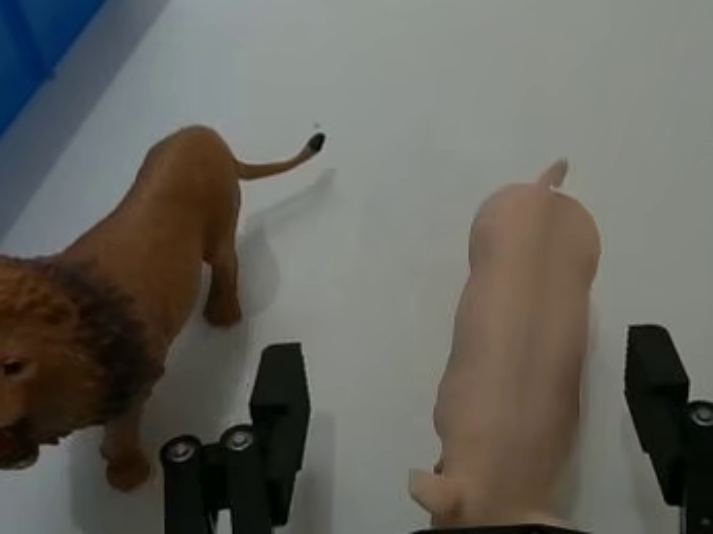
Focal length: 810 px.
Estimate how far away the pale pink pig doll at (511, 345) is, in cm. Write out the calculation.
Physical size ≈ 2.9 cm
Endpoints: (454, 333), (584, 362)
Size in the image = √((584 − 454)² + (362 − 333)²) = 133 px
Distance = focal length × physical size ÷ size in the image = 810 × 2.9 ÷ 133 = 17.7 cm
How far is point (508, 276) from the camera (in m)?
0.18
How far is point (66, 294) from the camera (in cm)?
13.0
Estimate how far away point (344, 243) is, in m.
0.23
